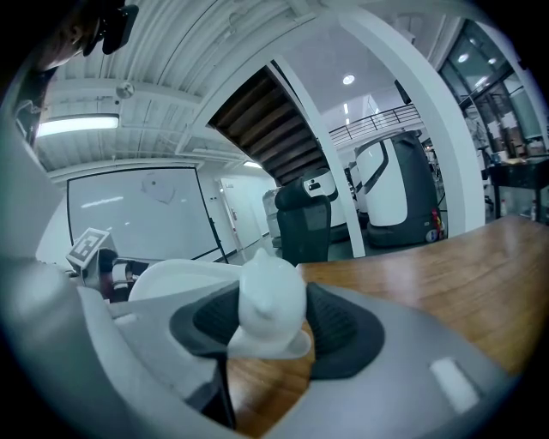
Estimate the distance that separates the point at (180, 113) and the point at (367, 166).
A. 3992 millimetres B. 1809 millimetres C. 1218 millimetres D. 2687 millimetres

D.

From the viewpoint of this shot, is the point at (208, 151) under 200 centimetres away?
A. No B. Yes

A.

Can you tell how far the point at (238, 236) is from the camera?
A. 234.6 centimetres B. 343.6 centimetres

B.

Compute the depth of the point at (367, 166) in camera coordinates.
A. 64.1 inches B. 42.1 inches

B.

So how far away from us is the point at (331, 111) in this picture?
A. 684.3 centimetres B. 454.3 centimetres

B.

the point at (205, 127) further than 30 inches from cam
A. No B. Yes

B.

